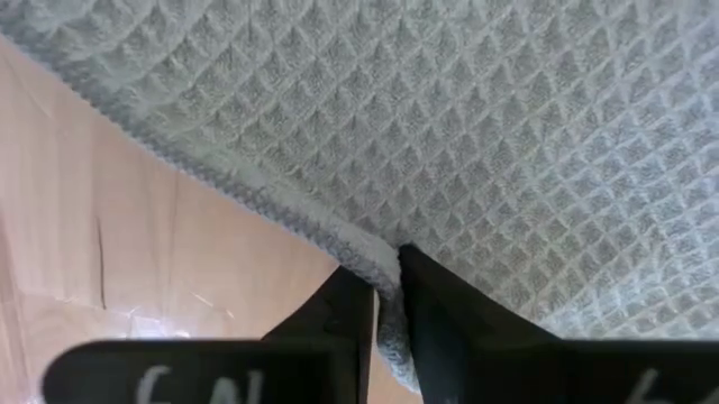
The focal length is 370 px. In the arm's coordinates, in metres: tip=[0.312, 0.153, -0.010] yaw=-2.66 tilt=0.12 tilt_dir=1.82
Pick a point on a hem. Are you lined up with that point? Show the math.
Hem: pixel (357, 253)
Going straight down, the gripper lands at: (394, 263)
Gap right in the picture: about -0.011 m
Gap up in the picture: about 0.012 m
Picture right, in the arm's axes = (cos(yaw), sin(yaw)) = (cos(-2.66), sin(-2.66)) = (-0.886, -0.463)
Picture up, in the arm's axes = (-sin(yaw), cos(yaw)) = (0.463, -0.886)
Move = gap right * picture right + gap up * picture up = -0.011 * (-0.886, -0.463) + 0.012 * (0.463, -0.886) = (0.015, -0.006) m
Goal = tip + move = (0.312, 0.153) + (0.015, -0.006) = (0.327, 0.147) m
Length of the move = sqrt(0.015^2 + (-0.006)^2) = 0.016 m
Lined up (within 0.02 m)? 0.016 < 0.02, so yes
